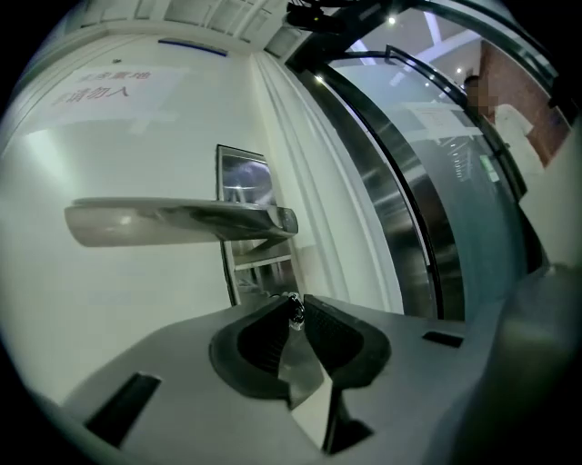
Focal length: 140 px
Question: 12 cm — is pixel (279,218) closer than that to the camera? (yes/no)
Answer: Yes

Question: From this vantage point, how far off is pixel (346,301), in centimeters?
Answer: 14.6 cm

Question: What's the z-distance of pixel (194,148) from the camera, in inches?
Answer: 5.0 in

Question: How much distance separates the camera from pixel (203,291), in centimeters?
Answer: 9.8 cm

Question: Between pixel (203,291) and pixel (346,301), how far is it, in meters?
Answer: 0.151 m

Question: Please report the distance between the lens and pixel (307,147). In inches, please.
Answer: 7.9 in

